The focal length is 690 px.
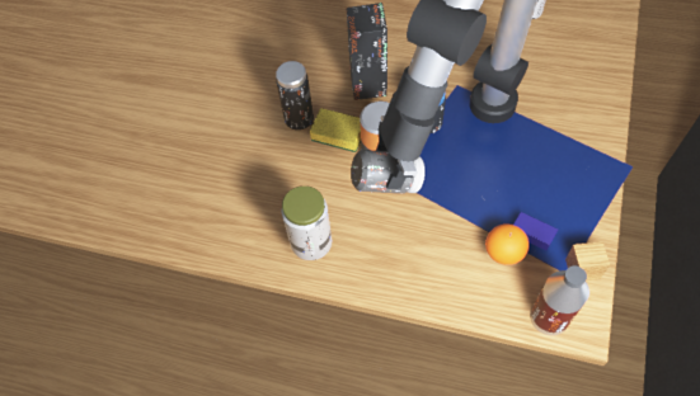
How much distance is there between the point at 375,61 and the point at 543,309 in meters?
0.555

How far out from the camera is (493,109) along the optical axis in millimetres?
1354

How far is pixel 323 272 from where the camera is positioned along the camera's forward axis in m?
1.241

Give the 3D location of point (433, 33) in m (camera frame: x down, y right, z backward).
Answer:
(-0.201, 0.102, -0.866)

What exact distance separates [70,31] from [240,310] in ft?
3.284

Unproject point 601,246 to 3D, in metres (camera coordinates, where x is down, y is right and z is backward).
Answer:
(0.083, 0.416, -1.177)

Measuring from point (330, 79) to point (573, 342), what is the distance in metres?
0.705

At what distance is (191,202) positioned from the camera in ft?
4.353

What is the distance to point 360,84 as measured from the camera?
1.387 m

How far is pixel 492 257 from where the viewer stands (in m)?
1.205

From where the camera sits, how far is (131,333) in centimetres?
213.9

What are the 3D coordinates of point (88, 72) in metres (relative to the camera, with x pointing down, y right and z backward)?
(-0.280, -0.584, -1.505)

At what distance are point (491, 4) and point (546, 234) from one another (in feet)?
1.883

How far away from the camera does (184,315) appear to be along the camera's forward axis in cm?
216.2

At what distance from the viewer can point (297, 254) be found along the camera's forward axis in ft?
4.075

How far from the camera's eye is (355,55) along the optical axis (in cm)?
131.1
